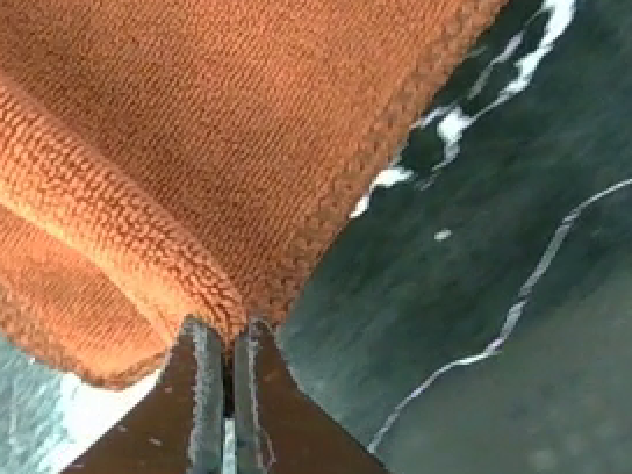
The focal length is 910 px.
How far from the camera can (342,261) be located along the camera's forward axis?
20.7cm

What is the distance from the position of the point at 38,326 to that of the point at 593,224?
4.78 inches

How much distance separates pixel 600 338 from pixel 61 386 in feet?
0.410

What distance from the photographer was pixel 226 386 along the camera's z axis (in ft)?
0.455

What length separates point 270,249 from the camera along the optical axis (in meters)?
0.181

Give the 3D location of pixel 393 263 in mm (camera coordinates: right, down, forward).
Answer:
(17, 6, 207)

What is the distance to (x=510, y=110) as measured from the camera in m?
0.200

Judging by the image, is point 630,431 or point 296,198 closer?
point 296,198

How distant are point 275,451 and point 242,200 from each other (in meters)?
0.099

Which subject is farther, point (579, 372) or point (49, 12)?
point (579, 372)

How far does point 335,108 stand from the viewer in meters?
0.187

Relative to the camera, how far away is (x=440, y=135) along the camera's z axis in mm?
202

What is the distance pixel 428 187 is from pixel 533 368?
0.047 meters

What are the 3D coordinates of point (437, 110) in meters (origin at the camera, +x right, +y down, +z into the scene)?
(0.026, -0.028, 0.201)

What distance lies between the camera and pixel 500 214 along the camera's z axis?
8.03 inches

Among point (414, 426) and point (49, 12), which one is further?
point (414, 426)

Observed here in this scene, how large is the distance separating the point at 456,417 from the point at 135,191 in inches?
3.84

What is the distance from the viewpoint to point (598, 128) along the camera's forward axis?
0.657ft

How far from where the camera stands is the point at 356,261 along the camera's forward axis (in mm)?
207

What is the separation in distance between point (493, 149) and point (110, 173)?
87 millimetres

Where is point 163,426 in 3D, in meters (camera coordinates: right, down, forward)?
(-0.017, 0.021, 0.100)
